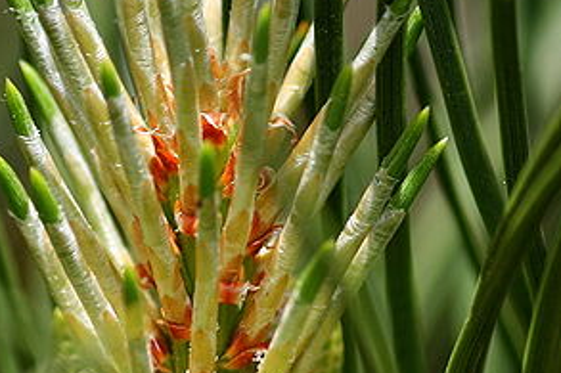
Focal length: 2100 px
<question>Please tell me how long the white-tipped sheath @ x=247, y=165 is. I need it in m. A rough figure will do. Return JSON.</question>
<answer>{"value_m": 0.02}</answer>
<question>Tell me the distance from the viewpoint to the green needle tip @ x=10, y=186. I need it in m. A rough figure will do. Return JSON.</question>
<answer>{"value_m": 0.15}</answer>
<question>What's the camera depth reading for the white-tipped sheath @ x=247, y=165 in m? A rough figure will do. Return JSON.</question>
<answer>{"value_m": 0.15}</answer>
